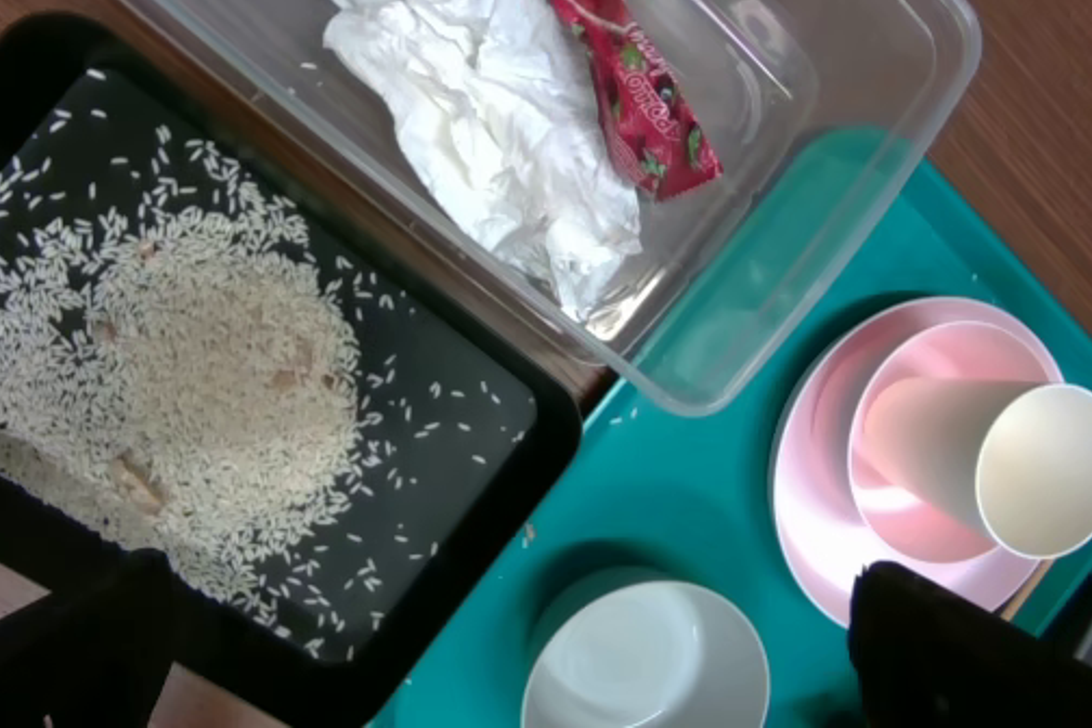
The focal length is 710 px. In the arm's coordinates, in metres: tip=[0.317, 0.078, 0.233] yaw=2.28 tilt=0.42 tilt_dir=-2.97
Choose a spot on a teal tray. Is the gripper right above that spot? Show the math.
Teal tray: pixel (633, 510)
Where the gripper would land: (401, 363)
Offset right in the image ≈ 0.117 m
Offset up in the image ≈ -0.078 m
Image right, in the arm's axes = (cos(yaw), sin(yaw)) = (cos(2.28), sin(2.28)) = (-0.651, 0.759)
Image up, in the arm's axes = (-sin(yaw), cos(yaw)) = (-0.759, -0.651)
Move = offset right × image right + offset up × image up = 0.117 × (-0.651, 0.759) + (-0.078) × (-0.759, -0.651) = (-0.017, 0.140) m
Target = tip + move = (0.317, 0.078) + (-0.017, 0.140) = (0.300, 0.218) m
Distance to move = √((-0.017)² + 0.140²) = 0.141 m
Lined up (within 0.02 m)? 0.141 ≥ 0.02, so no
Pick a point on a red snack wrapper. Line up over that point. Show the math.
Red snack wrapper: pixel (657, 144)
Where the gripper would land: (401, 363)
Offset right in the image ≈ 0.101 m
Offset up in the image ≈ 0.095 m
Image right, in the arm's axes = (cos(yaw), sin(yaw)) = (cos(2.28), sin(2.28)) = (-0.651, 0.759)
Image up, in the arm's axes = (-sin(yaw), cos(yaw)) = (-0.759, -0.651)
Move = offset right × image right + offset up × image up = 0.101 × (-0.651, 0.759) + 0.095 × (-0.759, -0.651) = (-0.138, 0.015) m
Target = tip + move = (0.317, 0.078) + (-0.138, 0.015) = (0.179, 0.093) m
Distance to move = √((-0.138)² + 0.015²) = 0.139 m
Lined up to begin with (within 0.02 m)? 0.139 ≥ 0.02, so no
